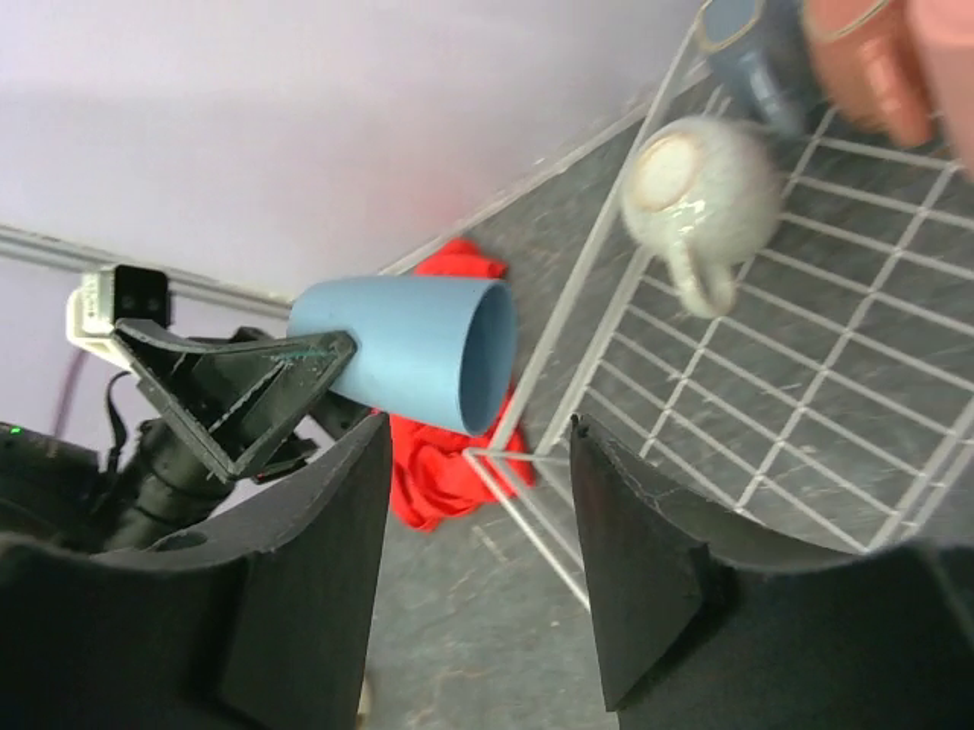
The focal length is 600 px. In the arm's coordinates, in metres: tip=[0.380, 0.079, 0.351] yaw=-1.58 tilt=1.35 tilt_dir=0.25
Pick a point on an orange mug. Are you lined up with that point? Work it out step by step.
Orange mug: pixel (860, 41)
Going straight down, the gripper lands at: (911, 513)
Error right in the picture ~ 0.063 m, after correcting for the viewing angle (in raw pixels, the point is left of the landing spot)
Error up in the picture ~ 0.224 m
Picture right, in the arm's axes = (cos(yaw), sin(yaw)) = (cos(-1.58), sin(-1.58)) = (-0.009, -1.000)
Picture up, in the arm's axes = (-sin(yaw), cos(yaw)) = (1.000, -0.009)
Move = error right * picture right + error up * picture up = 0.063 * (-0.009, -1.000) + 0.224 * (1.000, -0.009) = (0.223, -0.065) m
Target = tip + move = (0.380, 0.079) + (0.223, -0.065) = (0.603, 0.014) m
Length of the move = sqrt(0.223**2 + (-0.065)**2) = 0.232 m
Lined up (within 0.02 m)? 0.232 >= 0.02, so no
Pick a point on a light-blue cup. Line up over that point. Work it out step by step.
Light-blue cup: pixel (431, 364)
Going straight down, the gripper lands at: (911, 513)
Error right in the picture ~ -0.090 m
Error up in the picture ~ 0.054 m
Picture right, in the arm's axes = (cos(yaw), sin(yaw)) = (cos(-1.58), sin(-1.58)) = (-0.009, -1.000)
Picture up, in the arm's axes = (-sin(yaw), cos(yaw)) = (1.000, -0.009)
Move = error right * picture right + error up * picture up = -0.090 * (-0.009, -1.000) + 0.054 * (1.000, -0.009) = (0.055, 0.090) m
Target = tip + move = (0.380, 0.079) + (0.055, 0.090) = (0.435, 0.169) m
Length of the move = sqrt(0.055**2 + 0.090**2) = 0.105 m
Lined up to begin with (within 0.02 m)? 0.105 >= 0.02, so no
